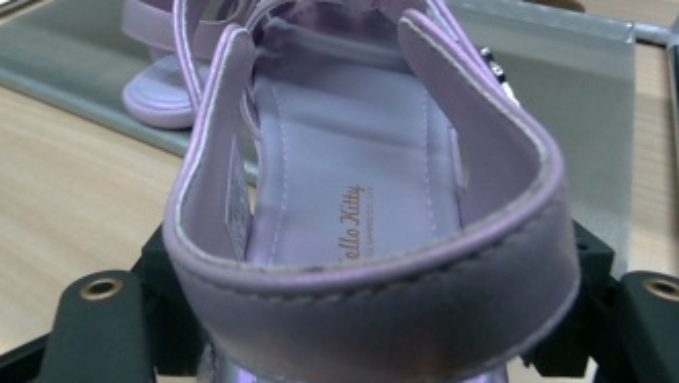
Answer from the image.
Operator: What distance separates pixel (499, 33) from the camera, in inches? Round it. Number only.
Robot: 13
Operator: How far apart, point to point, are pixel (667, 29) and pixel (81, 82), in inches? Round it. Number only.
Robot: 16
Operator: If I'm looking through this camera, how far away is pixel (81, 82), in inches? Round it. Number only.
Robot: 11
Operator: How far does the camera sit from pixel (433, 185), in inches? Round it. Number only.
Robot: 5
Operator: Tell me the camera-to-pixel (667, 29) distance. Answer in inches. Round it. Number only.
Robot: 13
